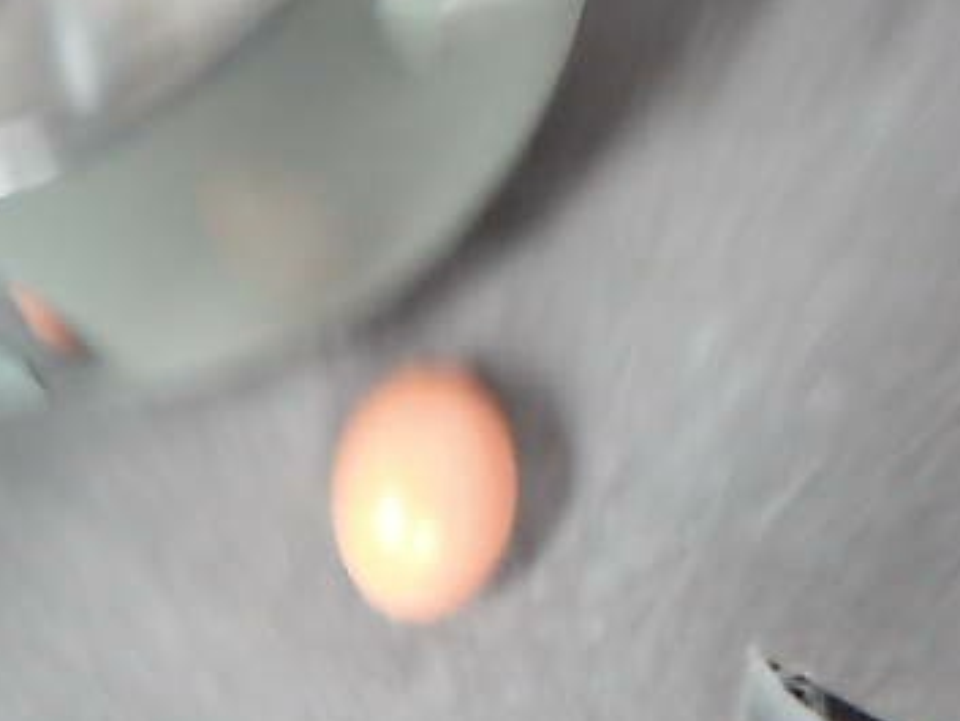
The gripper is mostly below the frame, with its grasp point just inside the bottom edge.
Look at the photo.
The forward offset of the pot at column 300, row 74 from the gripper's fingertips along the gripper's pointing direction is 113mm.
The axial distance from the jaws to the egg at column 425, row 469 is 138mm.
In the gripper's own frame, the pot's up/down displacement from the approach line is 56mm up.
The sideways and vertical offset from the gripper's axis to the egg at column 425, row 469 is 18mm right and 31mm down.
